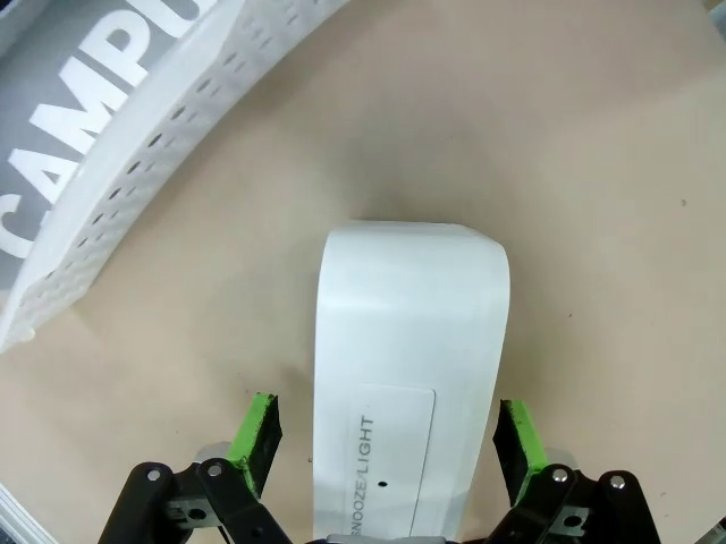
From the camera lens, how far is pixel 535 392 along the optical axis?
0.181 metres

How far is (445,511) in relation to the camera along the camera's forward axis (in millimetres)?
111

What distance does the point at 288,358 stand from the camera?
17.9 cm

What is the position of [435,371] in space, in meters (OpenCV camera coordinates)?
(0.018, 0.023, 0.100)

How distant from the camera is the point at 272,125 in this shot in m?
0.157

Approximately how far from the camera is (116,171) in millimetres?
88

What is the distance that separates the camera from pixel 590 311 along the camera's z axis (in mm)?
171

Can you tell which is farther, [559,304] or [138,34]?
[559,304]

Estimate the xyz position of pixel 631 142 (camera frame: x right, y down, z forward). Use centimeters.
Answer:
(12.3, -6.3, 15.3)

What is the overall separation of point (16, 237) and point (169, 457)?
0.141m

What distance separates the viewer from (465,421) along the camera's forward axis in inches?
4.05

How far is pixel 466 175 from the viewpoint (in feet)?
0.525

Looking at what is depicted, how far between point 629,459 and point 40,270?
293 millimetres

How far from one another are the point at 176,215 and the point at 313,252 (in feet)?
0.210

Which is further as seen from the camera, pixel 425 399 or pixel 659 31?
pixel 659 31

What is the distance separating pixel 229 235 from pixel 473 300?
0.368ft

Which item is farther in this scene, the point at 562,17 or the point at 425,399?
the point at 562,17

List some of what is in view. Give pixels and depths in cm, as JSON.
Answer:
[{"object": "white box", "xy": [408, 330], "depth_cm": 9.9}]
